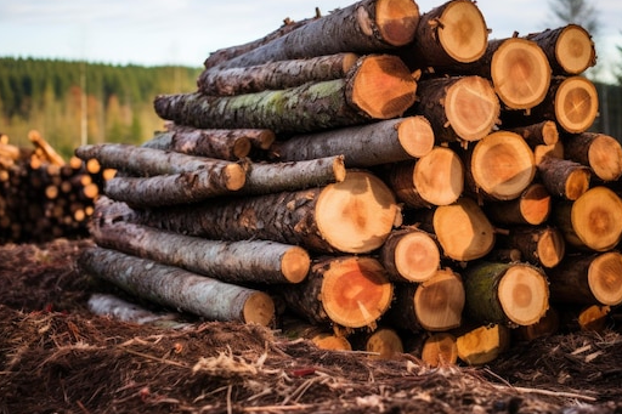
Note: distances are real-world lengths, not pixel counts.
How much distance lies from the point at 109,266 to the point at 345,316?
3393 mm

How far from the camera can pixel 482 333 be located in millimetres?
5670

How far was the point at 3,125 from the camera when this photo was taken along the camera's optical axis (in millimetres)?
44856

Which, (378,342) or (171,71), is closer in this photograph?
(378,342)

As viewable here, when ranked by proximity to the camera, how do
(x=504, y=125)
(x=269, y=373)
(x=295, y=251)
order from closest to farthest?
(x=269, y=373), (x=295, y=251), (x=504, y=125)

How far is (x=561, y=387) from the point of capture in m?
4.63

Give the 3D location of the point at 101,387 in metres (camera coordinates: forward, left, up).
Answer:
(3.85, 1.13, -0.98)

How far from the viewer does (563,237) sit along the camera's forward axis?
5655 millimetres

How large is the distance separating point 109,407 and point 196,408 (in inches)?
20.8

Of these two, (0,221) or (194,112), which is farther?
(0,221)

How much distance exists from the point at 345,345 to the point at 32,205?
33.0 ft

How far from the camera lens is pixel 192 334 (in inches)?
179

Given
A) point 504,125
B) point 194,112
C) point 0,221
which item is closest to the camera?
point 504,125

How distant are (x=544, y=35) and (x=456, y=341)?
2.57 metres

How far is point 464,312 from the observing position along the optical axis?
18.0ft

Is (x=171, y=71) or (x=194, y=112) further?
(x=171, y=71)

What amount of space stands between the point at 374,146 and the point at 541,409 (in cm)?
246

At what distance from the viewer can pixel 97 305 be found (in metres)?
7.32

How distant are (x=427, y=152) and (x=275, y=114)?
1.64 metres

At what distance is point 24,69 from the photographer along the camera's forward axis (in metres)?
49.4

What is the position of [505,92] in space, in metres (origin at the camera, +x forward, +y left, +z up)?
(5.37, -1.48, 0.87)

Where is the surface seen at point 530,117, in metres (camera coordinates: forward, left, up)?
(5.81, -1.80, 0.74)

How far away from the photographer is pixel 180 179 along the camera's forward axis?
6.15m
